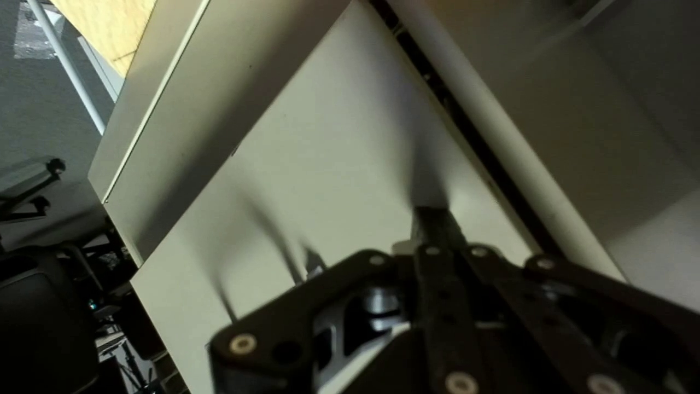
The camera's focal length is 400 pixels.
lens-to-spot at column 570, row 352 distance ... 3.0 inches.
d(the spot at column 405, row 335, the spot at column 454, row 228) ... 2.5 inches.
point-to-point distance the spot at column 610, row 362–the spot at column 529, row 243 ... 3.2 inches.
range the spot at column 433, row 213 to the spot at column 570, row 352 ... 3.4 inches.
depth at the spot at column 305, row 123 ... 7.8 inches.
larger camera distance the spot at column 610, row 362 or the spot at column 529, row 243 ... The spot at column 529, row 243.
